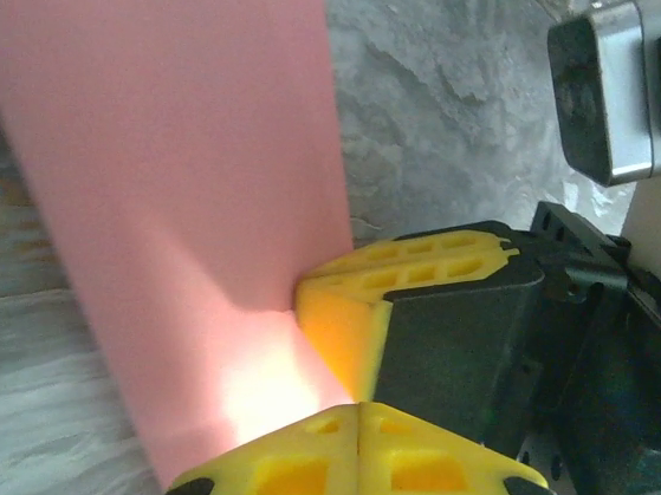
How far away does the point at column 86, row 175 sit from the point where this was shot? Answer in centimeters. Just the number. 9.9
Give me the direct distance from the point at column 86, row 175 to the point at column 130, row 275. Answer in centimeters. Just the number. 2.5
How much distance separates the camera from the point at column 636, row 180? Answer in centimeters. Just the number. 10.8
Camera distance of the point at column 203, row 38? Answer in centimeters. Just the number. 11.0
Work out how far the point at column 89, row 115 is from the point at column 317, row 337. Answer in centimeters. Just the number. 8.2
